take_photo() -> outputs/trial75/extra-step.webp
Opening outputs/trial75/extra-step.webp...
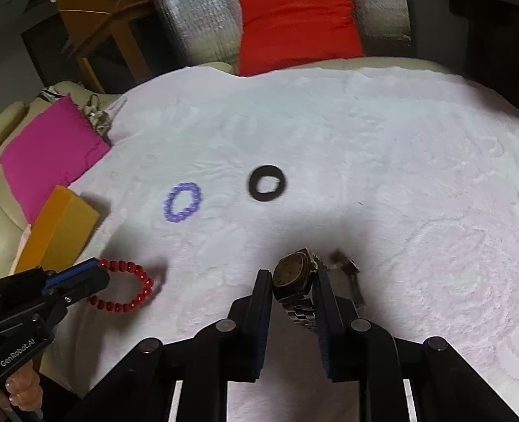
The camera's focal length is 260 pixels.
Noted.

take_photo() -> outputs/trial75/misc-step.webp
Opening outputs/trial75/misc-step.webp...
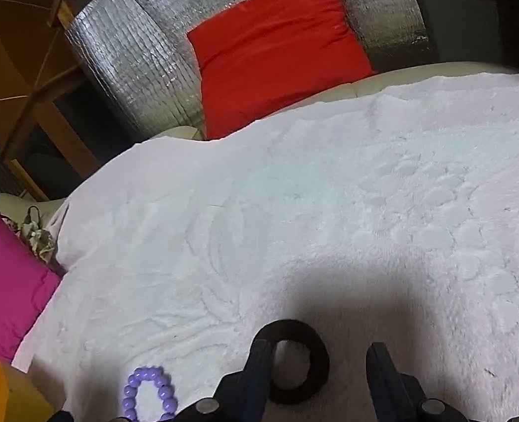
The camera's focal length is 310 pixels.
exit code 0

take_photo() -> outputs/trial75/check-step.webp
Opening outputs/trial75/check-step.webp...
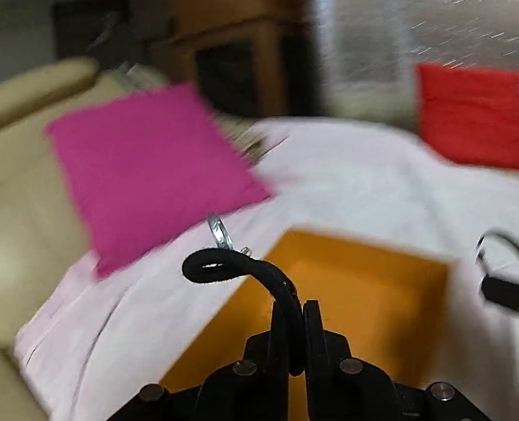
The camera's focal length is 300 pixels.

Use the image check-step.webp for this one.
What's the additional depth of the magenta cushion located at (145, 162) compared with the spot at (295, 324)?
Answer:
about 43.4 centimeters
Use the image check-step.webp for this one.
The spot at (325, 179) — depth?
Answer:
about 66.4 centimeters
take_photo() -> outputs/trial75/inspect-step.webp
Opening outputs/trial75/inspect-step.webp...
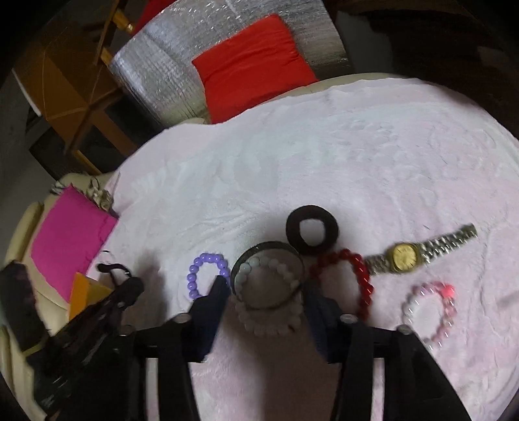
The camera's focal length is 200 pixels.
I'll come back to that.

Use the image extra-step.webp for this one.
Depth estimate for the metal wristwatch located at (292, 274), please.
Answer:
about 11.9 centimeters
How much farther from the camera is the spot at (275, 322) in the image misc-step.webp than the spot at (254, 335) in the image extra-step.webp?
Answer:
8.7 centimeters
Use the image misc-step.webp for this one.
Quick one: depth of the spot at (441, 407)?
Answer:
about 6.2 centimeters
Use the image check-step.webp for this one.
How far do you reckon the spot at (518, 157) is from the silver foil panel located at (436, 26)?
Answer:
about 53.0 centimeters
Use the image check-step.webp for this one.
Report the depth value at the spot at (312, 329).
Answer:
about 9.2 centimeters
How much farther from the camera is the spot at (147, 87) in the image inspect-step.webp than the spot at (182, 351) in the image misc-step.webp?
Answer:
49.3 centimeters
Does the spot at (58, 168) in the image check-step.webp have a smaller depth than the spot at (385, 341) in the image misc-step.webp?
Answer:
nope
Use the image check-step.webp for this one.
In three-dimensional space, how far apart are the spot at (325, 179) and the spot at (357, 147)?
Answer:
about 12.2 centimeters
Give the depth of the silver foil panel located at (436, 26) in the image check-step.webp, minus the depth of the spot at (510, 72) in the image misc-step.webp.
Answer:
46.8 centimeters
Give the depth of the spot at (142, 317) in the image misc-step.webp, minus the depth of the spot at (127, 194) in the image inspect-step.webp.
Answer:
-32.1 centimeters
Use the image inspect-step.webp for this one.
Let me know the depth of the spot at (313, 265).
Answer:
about 15.2 centimeters
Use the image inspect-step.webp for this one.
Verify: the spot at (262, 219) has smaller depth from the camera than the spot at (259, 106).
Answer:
yep
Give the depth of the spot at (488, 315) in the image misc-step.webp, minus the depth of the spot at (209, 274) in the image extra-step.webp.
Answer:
-12.1 centimeters
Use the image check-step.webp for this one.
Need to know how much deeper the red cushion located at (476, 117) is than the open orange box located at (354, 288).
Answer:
about 37.6 centimeters
